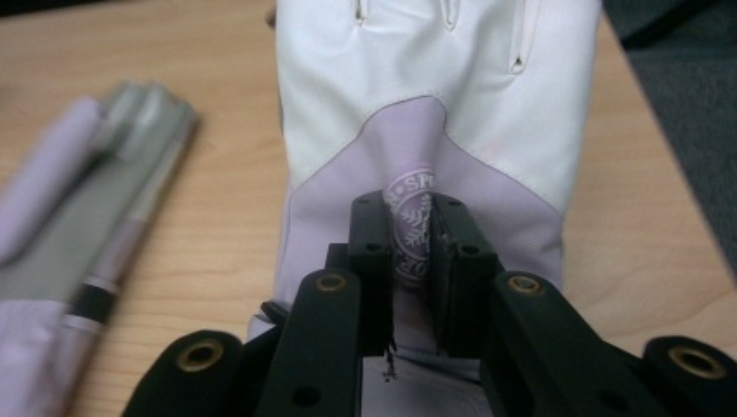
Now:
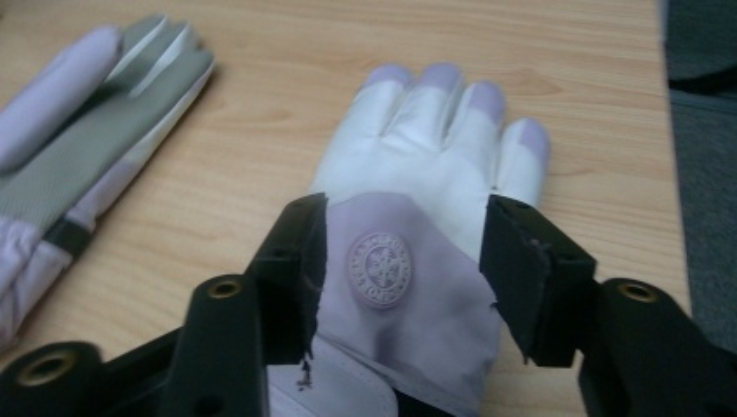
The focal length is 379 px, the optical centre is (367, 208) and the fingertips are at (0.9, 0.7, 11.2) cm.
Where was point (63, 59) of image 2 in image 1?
[49, 140]
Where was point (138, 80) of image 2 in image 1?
[123, 142]
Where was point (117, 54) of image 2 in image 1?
[100, 123]
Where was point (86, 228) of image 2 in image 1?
[108, 292]
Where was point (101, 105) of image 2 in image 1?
[96, 171]
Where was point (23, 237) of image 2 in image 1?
[46, 315]
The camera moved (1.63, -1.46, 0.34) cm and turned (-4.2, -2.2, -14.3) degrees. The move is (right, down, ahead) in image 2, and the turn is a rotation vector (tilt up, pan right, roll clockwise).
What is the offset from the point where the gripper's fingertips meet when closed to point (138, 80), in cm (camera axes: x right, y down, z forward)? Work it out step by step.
Match in image 1: (123, 142)
Lens distortion: small
With the camera's turn undone = (123, 142) rotated by (4.2, 2.2, 14.3) degrees = (165, 58)
Shift in x = 165 - 138 = 27 px
Pixels from centre = 165 - 367 = -202 px
Depth = (focal length * move right - pixels from centre * move ahead) / shift = (379 * 1.63 - (-202) * 0.34) / 27 = (617.77 - (-68.68)) / 27 = 686.45 / 27 = 25.4 cm
Right of the camera: about -15.5 cm
Down from the camera: about -8.6 cm
Offset = (right, down, depth) - fingertips = (-15.5, -8.6, 25.4) - (0.9, 0.7, 11.2) = (-16.4, -9.3, 14.2) cm
Would the fingertips close on that exact spot? no
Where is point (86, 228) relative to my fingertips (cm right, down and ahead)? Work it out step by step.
Match in image 1: (108, 292)
Lens distortion: small
With the camera's turn undone = (108, 292) rotated by (4.2, 2.2, 14.3) degrees = (122, 200)
Shift in x = 122 - 86 = 36 px
Pixels from centre = 122 - 367 = -245 px
Depth = (focal length * move right - pixels from centre * move ahead) / shift = (379 * 1.63 - (-245) * 0.34) / 36 = (617.77 - (-83.3)) / 36 = 701.07 / 36 = 19.5 cm
Right of the camera: about -14.7 cm
Down from the camera: about 1.1 cm
Offset = (right, down, depth) - fingertips = (-14.7, 1.1, 19.5) - (0.9, 0.7, 11.2) = (-15.6, 0.4, 8.3) cm
Would the fingertips close on that exact spot? no
